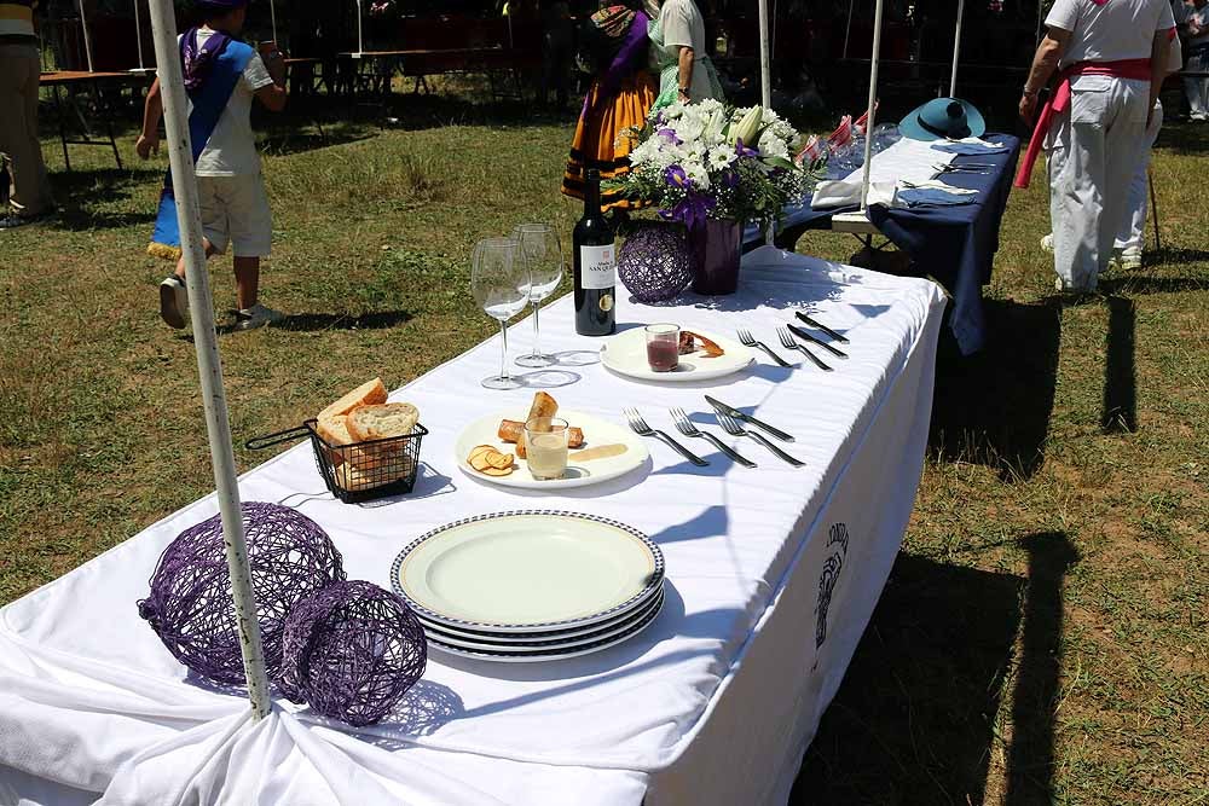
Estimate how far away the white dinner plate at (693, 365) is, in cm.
213.7
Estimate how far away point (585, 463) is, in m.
1.695
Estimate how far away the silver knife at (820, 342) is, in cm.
230.7
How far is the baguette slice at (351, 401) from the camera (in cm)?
164.5
